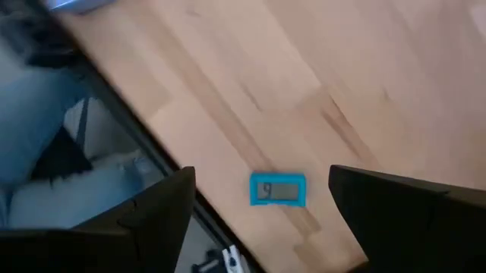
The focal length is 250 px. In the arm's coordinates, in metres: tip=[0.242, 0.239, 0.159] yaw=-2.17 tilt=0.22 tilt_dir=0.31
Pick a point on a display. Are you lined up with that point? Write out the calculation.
Display: pixel (279, 189)
Going straight down, the gripper lands at: (278, 118)
Error right in the image ≈ 0.004 m
Error up in the image ≈ -0.080 m
Image right, in the arm's axes = (cos(yaw), sin(yaw)) = (cos(-2.17), sin(-2.17)) = (-0.564, -0.826)
Image up, in the arm's axes = (-sin(yaw), cos(yaw)) = (0.826, -0.564)
Move = error right * image right + error up * image up = 0.004 * (-0.564, -0.826) + (-0.080) * (0.826, -0.564) = (-0.068, 0.042) m
Goal = tip + move = (0.242, 0.239) + (-0.068, 0.042) = (0.174, 0.281) m
Distance to move = sqrt((-0.068)^2 + 0.042^2) = 0.080 m
Lined up (within 0.02 m)? 0.080 >= 0.02, so no
